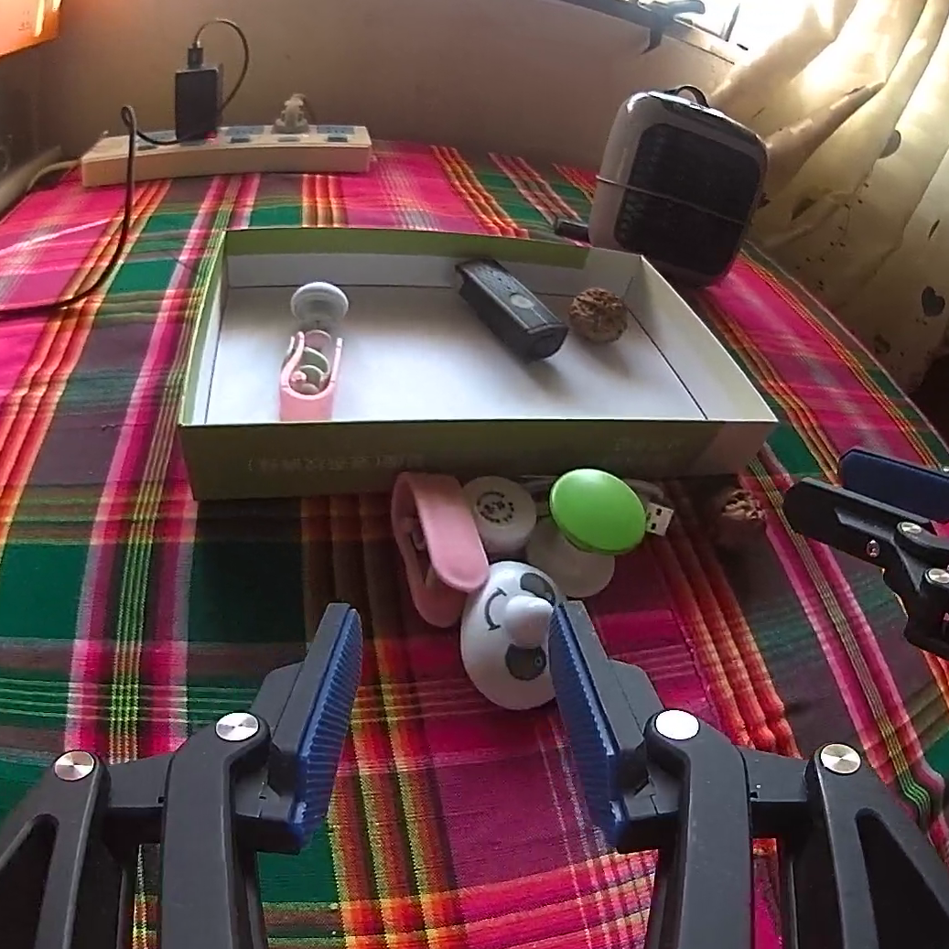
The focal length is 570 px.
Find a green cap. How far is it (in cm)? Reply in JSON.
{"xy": [598, 510], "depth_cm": 17.4}
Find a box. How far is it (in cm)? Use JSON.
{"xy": [430, 394], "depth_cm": 23.9}
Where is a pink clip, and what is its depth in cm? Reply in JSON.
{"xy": [435, 531], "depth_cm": 16.5}
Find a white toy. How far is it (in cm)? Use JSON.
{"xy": [506, 618], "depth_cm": 15.1}
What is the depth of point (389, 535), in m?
0.189
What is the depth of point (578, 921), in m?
0.114
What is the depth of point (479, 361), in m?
0.261
